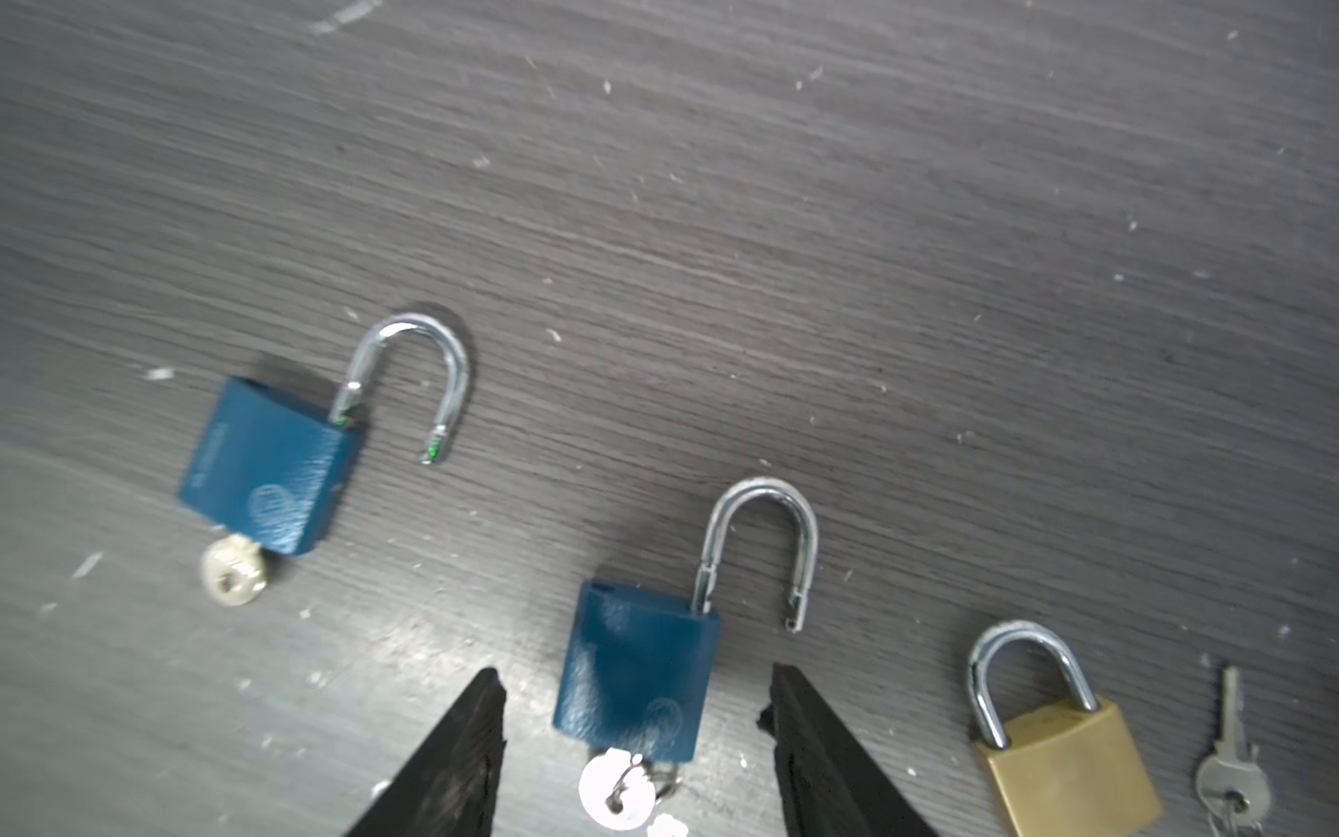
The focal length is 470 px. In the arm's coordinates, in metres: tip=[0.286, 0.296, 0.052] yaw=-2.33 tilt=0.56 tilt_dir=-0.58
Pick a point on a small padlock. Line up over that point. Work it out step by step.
Small padlock: pixel (644, 635)
Spot straight below the gripper: (644, 647)
Gap right in the image ≈ 0.000 m
Gap up in the image ≈ 0.003 m
Image right, in the arm's axes = (cos(yaw), sin(yaw)) = (cos(-2.33), sin(-2.33)) = (-0.688, -0.725)
Image up, in the arm's axes = (-sin(yaw), cos(yaw)) = (0.725, -0.688)
Move = gap right × image right + gap up × image up = 0.000 × (-0.688, -0.725) + 0.003 × (0.725, -0.688) = (0.002, -0.002) m
Target = tip + move = (0.286, 0.296) + (0.002, -0.002) = (0.288, 0.294) m
Length of the move = √(0.002² + (-0.002)²) = 0.003 m
Lined up to begin with (within 0.02 m)? 0.003 < 0.02, so yes
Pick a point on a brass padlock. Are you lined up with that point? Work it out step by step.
Brass padlock: pixel (1062, 759)
Spot straight below the gripper: (644, 647)
Gap right in the image ≈ 0.103 m
Gap up in the image ≈ -0.026 m
Image right, in the arm's axes = (cos(yaw), sin(yaw)) = (cos(-2.33), sin(-2.33)) = (-0.688, -0.725)
Image up, in the arm's axes = (-sin(yaw), cos(yaw)) = (0.725, -0.688)
Move = gap right × image right + gap up × image up = 0.103 × (-0.688, -0.725) + (-0.026) × (0.725, -0.688) = (-0.090, -0.057) m
Target = tip + move = (0.286, 0.296) + (-0.090, -0.057) = (0.196, 0.239) m
Length of the move = √((-0.090)² + (-0.057)²) = 0.107 m
Lined up (within 0.02 m)? 0.107 ≥ 0.02, so no
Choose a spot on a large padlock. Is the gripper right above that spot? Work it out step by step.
Large padlock: pixel (272, 463)
Spot straight below the gripper: (644, 647)
Gap right in the image ≈ -0.098 m
Gap up in the image ≈ 0.044 m
Image right, in the arm's axes = (cos(yaw), sin(yaw)) = (cos(-2.33), sin(-2.33)) = (-0.688, -0.725)
Image up, in the arm's axes = (-sin(yaw), cos(yaw)) = (0.725, -0.688)
Move = gap right × image right + gap up × image up = -0.098 × (-0.688, -0.725) + 0.044 × (0.725, -0.688) = (0.099, 0.041) m
Target = tip + move = (0.286, 0.296) + (0.099, 0.041) = (0.385, 0.337) m
Length of the move = √(0.099² + 0.041²) = 0.107 m
Lined up (within 0.02 m)? 0.107 ≥ 0.02, so no
